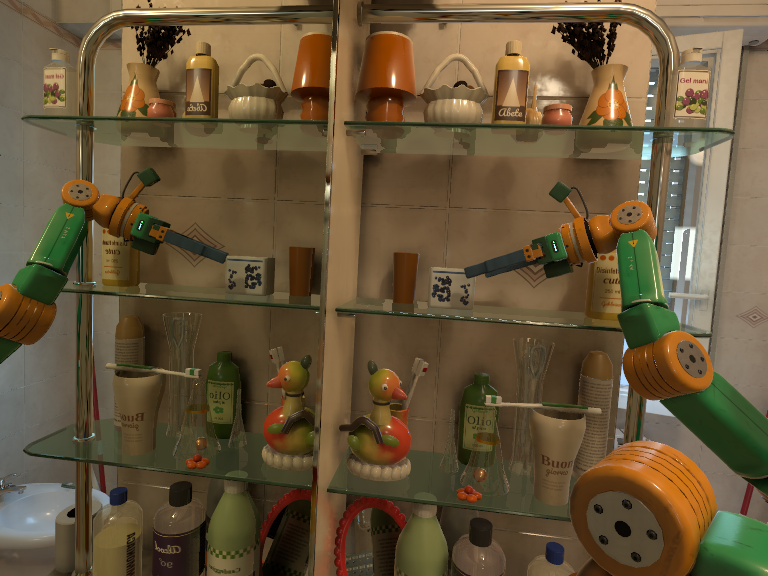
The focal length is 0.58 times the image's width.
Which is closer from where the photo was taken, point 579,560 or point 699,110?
point 699,110

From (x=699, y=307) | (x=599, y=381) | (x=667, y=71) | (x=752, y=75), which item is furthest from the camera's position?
(x=752, y=75)

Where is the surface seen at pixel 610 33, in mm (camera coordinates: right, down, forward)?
(366, -411, 731)

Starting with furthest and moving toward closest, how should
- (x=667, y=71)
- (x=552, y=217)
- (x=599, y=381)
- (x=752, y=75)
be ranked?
(x=752, y=75) → (x=552, y=217) → (x=599, y=381) → (x=667, y=71)

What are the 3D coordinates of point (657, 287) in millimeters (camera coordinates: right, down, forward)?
(336, -1, 556)

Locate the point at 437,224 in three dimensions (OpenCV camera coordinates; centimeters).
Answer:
(10.1, -12.0, 85.3)

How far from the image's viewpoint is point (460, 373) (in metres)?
0.867

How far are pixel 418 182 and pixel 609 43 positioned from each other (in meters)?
0.379

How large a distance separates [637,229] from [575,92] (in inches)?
13.31

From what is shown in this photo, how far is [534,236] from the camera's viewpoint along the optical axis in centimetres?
83.2

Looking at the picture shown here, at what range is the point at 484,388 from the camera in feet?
2.689

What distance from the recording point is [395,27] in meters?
0.839

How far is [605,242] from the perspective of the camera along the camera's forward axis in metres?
0.637

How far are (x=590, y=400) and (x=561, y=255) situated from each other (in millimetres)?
292

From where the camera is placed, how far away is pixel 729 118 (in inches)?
67.29

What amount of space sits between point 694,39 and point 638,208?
1.646 metres

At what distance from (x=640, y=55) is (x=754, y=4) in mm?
1522

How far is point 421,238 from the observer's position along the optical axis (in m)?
0.859

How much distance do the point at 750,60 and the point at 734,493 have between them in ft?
6.265

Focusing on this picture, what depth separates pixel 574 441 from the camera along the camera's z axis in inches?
27.18

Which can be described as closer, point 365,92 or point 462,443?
point 365,92

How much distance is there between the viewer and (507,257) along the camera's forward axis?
67.5 centimetres

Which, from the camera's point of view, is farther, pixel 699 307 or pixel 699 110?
pixel 699 307
